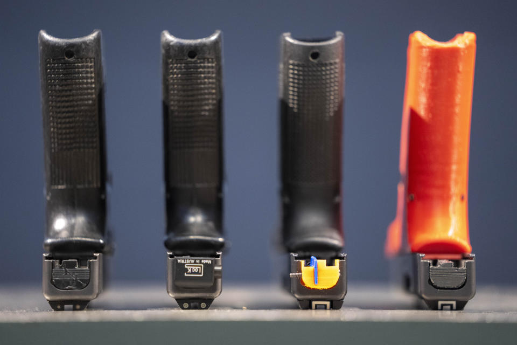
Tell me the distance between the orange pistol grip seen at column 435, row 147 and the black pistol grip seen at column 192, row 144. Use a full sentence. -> The direct distance between the orange pistol grip seen at column 435, row 147 and the black pistol grip seen at column 192, row 144 works out to 4.6 inches.
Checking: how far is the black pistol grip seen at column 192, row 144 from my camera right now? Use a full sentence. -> The picture puts the black pistol grip seen at column 192, row 144 at a depth of 17.4 inches.
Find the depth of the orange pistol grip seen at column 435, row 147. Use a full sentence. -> The camera sees the orange pistol grip seen at column 435, row 147 at a depth of 17.4 inches.
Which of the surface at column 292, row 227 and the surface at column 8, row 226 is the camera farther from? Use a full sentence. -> Of the surface at column 292, row 227 and the surface at column 8, row 226, the one with the larger depth is the surface at column 8, row 226.
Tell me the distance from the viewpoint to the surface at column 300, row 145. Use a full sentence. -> Relative to the camera, the surface at column 300, row 145 sits at a depth of 17.6 inches.
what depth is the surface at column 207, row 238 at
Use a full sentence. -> The camera sees the surface at column 207, row 238 at a depth of 16.6 inches.
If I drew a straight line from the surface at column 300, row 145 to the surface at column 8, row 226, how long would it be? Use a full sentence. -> From the surface at column 300, row 145 to the surface at column 8, row 226 it is 7.6 inches.
